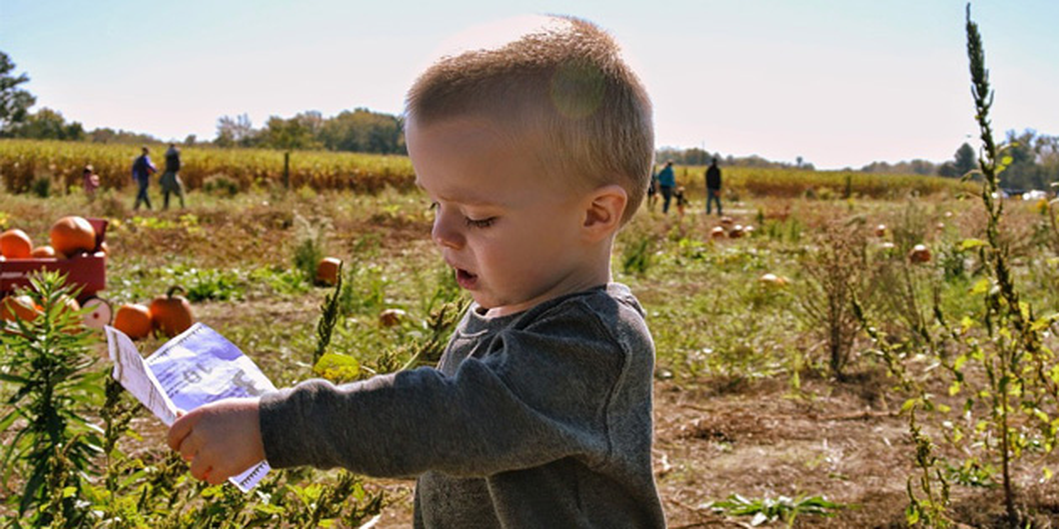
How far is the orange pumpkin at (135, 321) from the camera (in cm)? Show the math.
Edge pixels: (113, 322), (152, 322)
Physical size ≈ 25.1 cm
Size in pixels = 152 − 113 = 39 px
Focal length ≈ 920 px
Distance from the camera = focal length × physical size ÷ size in pixels = 920 × 25.1 ÷ 39 = 592.1 cm
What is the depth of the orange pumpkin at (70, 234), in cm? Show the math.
Edge pixels: (49, 236), (96, 236)
Physical size ≈ 31.9 cm
Size in pixels = 96 − 49 = 47 px
Distance from the camera = focal length × physical size ÷ size in pixels = 920 × 31.9 ÷ 47 = 624.4 cm
